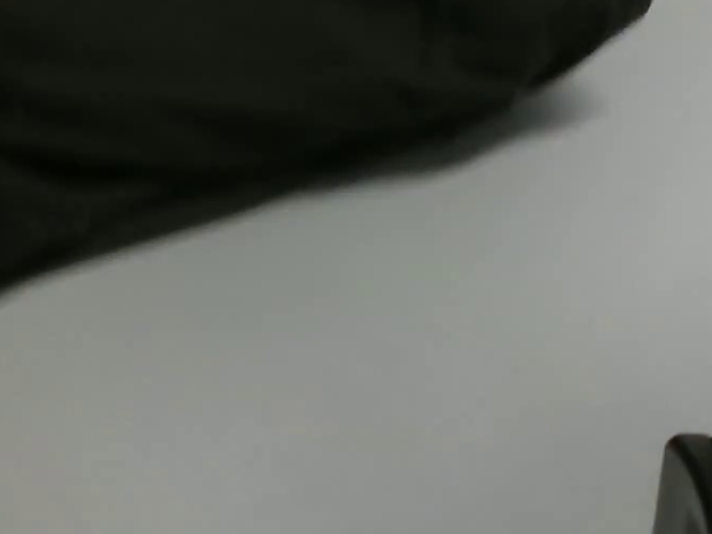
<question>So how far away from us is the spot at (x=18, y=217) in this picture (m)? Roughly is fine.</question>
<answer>0.39 meters.</answer>
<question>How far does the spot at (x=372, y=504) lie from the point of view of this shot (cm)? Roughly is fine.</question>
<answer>39 centimeters.</answer>
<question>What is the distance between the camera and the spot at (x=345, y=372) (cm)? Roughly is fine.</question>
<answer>42 centimeters.</answer>
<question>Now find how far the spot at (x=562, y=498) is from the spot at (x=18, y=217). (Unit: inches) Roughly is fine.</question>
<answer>10 inches.</answer>
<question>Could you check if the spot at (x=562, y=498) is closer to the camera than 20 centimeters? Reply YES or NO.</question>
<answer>NO.</answer>
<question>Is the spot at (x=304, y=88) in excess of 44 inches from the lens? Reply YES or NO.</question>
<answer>NO.</answer>
